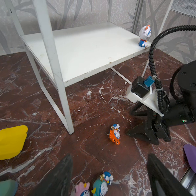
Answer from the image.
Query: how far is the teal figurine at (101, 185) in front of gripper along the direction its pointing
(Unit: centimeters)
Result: 5.7 centimeters.
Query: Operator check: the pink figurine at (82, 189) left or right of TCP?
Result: Left, judging by the image.
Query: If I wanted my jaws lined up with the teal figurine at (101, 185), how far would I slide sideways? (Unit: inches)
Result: Should be 0.6 inches left.
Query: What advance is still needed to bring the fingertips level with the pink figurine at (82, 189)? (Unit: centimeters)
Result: 5.2 centimeters or so.
